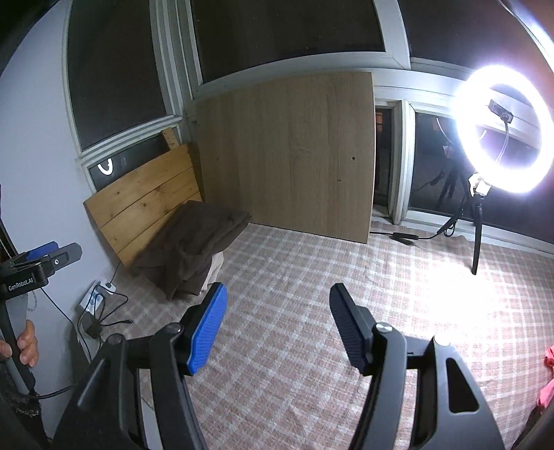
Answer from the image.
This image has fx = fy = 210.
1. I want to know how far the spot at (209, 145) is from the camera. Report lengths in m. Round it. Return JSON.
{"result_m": 0.63}
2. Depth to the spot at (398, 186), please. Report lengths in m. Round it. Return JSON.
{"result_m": 0.48}
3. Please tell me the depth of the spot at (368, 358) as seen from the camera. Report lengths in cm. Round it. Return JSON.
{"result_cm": 6}
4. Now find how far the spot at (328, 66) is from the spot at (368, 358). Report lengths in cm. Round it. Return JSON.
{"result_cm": 56}
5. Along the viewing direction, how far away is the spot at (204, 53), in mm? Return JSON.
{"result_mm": 534}
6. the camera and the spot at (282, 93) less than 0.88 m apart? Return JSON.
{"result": true}
